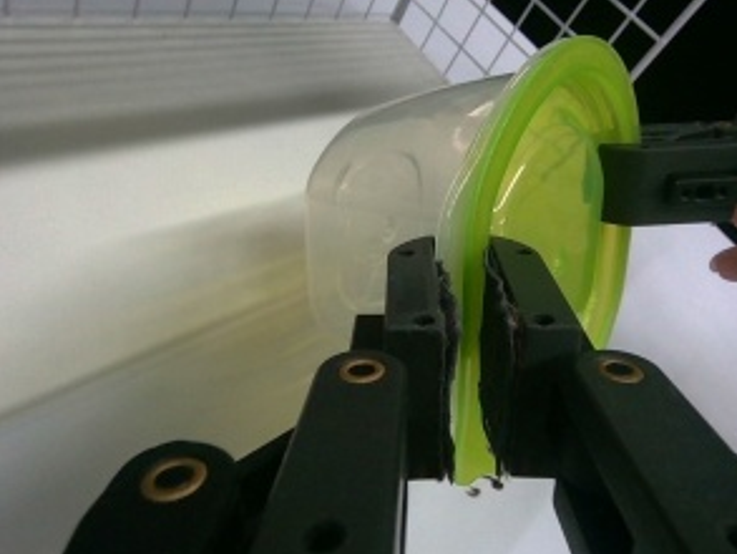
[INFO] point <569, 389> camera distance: 7.0 cm
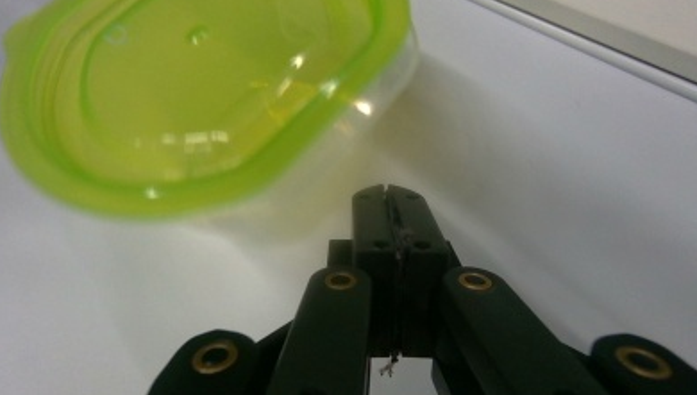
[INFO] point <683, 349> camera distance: 10.1 cm
